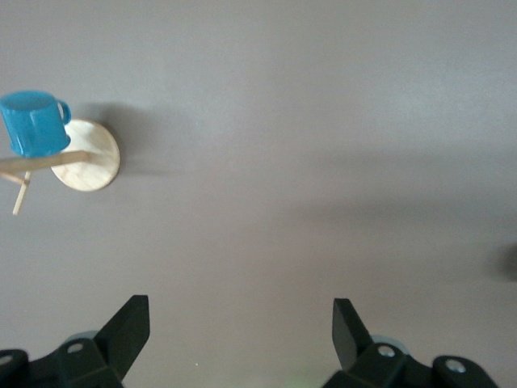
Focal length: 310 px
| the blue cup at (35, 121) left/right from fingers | left by 29cm |
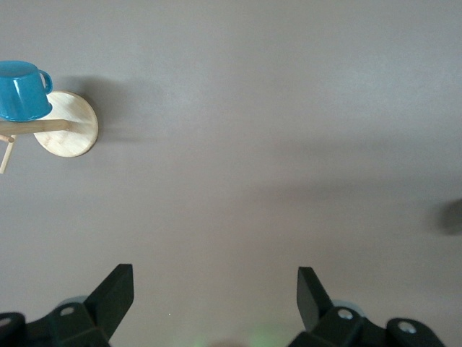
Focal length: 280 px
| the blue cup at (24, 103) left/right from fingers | left by 30cm |
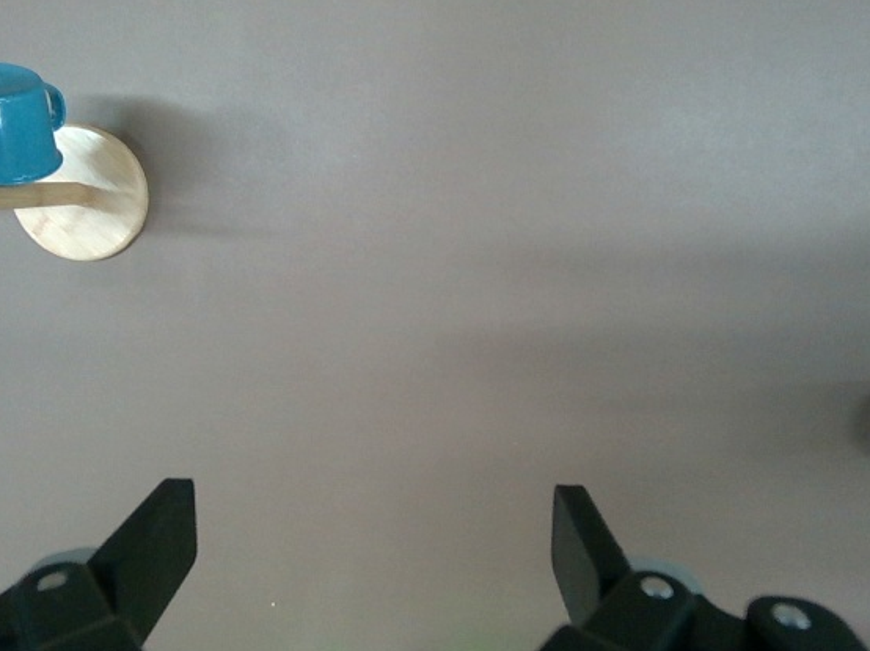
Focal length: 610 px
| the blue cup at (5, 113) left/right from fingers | left by 28cm |
